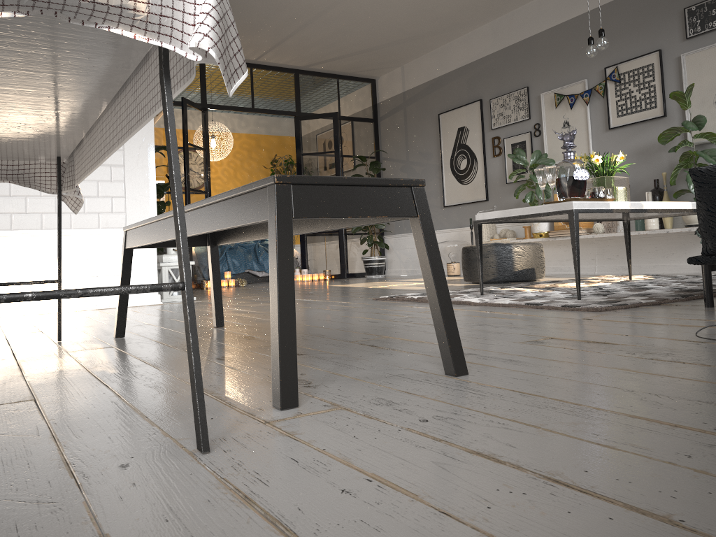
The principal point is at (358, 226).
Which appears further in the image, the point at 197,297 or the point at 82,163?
the point at 197,297

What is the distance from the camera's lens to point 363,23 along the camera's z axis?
7186 mm

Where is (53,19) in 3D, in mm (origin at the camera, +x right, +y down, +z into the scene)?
(-557, -377, 1131)

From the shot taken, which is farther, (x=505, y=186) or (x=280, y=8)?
(x=505, y=186)

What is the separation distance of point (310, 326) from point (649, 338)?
1.33 meters

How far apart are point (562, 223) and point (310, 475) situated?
586cm

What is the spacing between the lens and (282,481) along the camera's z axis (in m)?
0.79

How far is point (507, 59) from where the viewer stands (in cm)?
712

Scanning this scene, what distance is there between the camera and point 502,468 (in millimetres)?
792

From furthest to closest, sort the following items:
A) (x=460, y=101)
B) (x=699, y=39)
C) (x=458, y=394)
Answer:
(x=460, y=101)
(x=699, y=39)
(x=458, y=394)

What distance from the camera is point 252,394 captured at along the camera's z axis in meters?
1.32

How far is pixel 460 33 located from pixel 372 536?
7679 millimetres

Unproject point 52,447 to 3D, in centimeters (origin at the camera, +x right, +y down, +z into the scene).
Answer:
(-49, 36, 99)

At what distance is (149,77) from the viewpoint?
138cm

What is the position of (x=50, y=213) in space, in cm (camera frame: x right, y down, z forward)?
(-222, -9, 446)

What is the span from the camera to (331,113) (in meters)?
8.58

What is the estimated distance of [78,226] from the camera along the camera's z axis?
4.54 meters

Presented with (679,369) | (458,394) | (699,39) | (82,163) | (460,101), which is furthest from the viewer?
(460,101)

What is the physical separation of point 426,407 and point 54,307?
4031 mm

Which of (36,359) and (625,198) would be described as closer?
(36,359)

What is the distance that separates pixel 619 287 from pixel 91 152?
120 inches

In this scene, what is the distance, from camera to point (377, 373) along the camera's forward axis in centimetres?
148

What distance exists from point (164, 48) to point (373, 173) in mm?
8294
